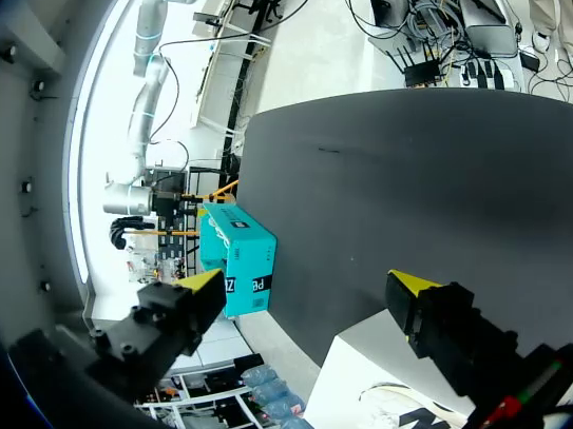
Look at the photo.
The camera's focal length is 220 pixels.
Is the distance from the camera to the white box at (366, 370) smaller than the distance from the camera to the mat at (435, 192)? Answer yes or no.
Yes
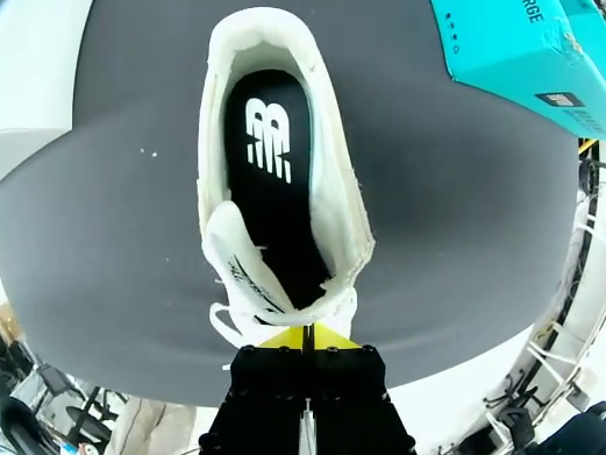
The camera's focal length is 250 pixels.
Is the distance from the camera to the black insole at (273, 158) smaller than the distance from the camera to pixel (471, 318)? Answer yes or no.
Yes
